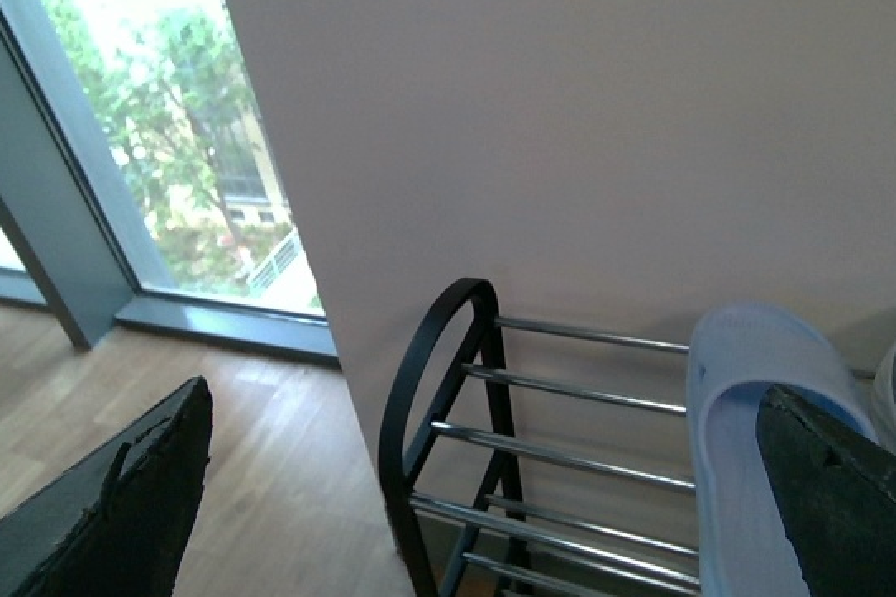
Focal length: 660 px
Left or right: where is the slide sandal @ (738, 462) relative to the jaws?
That's right.
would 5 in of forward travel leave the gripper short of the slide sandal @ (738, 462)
Yep
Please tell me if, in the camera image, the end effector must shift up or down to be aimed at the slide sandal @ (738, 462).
Shift down, then it points at the slide sandal @ (738, 462).
